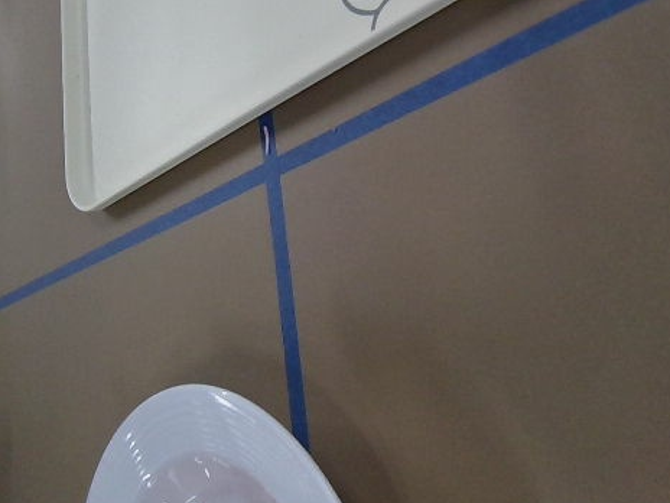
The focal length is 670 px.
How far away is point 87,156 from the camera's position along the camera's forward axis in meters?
0.454

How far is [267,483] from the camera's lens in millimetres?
264

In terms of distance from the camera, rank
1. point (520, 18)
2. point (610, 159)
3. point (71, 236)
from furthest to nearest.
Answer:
point (71, 236) > point (520, 18) > point (610, 159)

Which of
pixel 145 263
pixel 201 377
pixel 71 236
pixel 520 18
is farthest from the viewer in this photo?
pixel 71 236

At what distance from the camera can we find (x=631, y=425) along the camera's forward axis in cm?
20.3

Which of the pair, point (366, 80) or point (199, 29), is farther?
point (199, 29)

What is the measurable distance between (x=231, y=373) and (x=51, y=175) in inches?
10.41

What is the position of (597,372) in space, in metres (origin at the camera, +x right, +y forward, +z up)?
(0.082, 0.212, -0.038)

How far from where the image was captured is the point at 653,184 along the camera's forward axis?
204 mm

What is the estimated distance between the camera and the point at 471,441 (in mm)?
241

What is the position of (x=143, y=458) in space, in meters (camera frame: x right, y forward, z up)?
(-0.093, 0.327, -0.101)

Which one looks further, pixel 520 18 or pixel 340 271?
pixel 340 271

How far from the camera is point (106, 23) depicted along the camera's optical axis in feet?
1.498

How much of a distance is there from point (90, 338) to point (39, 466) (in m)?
0.116

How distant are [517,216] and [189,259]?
0.650ft

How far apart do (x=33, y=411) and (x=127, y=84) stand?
0.252m

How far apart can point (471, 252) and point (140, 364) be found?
234 millimetres

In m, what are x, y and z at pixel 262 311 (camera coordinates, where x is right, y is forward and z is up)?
(-0.035, 0.324, -0.029)

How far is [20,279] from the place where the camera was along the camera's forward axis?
531mm

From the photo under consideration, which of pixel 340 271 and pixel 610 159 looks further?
pixel 340 271

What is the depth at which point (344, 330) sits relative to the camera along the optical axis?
0.938ft

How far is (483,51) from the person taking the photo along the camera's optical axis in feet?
0.813

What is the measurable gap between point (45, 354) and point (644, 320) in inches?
16.59
